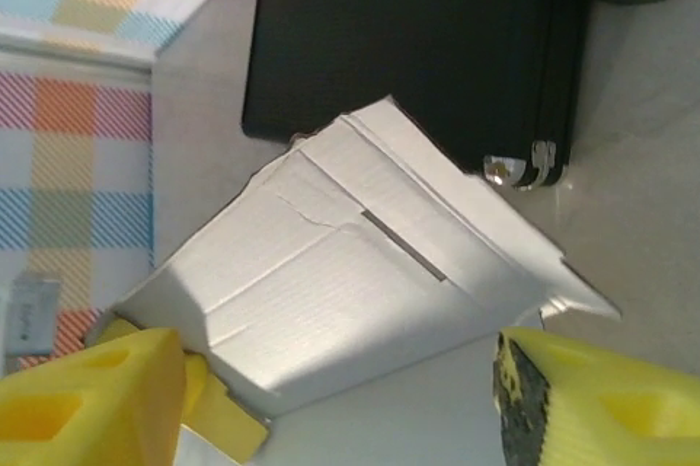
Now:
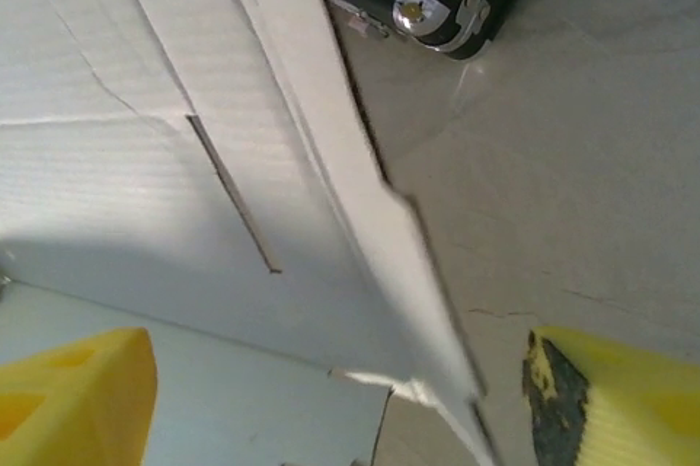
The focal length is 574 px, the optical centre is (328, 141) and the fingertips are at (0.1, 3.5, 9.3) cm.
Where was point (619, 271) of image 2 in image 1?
out of view
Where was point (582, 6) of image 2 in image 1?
[624, 117]
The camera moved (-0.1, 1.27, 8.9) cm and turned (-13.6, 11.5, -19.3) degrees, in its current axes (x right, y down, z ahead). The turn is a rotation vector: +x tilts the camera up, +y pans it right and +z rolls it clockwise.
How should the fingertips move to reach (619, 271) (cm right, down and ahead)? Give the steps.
Same point in image 1: out of view, so can't triangulate
Estimated depth ≈ 21.3 cm
Right of the camera = (x - centre x) · depth / focal length = (619 - 328) · 21.3 / 574 = 10.8 cm
Down from the camera = (y - centre y) · depth / focal length = (271 - 141) · 21.3 / 574 = 4.8 cm
Offset = (right, down, depth) - fingertips = (10.8, 4.8, 21.3) - (0.1, 3.5, 9.3) = (10.7, 1.3, 12.0) cm
Between the fingers? no
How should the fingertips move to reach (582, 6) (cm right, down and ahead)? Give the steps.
Same point in image 1: (624, 117)
Lens distortion: small
Corrected for the turn = (624, 117) rotated by (13.6, -11.5, 19.3) degrees = (510, 63)
Disparity in x = 510 - 582 = -72 px
Pixels from centre = 510 - 328 = 182 px
Depth = (focal length · move right - pixels from centre · move ahead) / disparity = (574 · (-0.1) - 182 · 8.9) / (-72) = (-57.4 - 1619.8) / (-72) = -1677.2 / (-72) = 23.3 cm
Right of the camera = (x - centre x) · depth / focal length = (582 - 328) · 23.3 / 574 = 10.3 cm
Down from the camera = (y - centre y) · depth / focal length = (6 - 141) · 23.3 / 574 = -5.5 cm
Offset = (right, down, depth) - fingertips = (10.3, -5.5, 23.3) - (0.1, 3.5, 9.3) = (10.2, -9.0, 14.0) cm
Between the fingers? no
